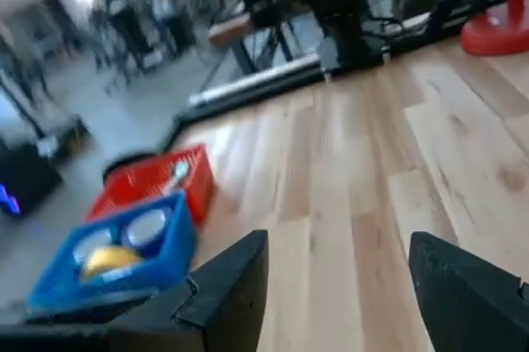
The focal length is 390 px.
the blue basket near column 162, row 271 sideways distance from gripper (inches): left 5.7
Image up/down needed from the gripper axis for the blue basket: down
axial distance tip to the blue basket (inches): 8.5
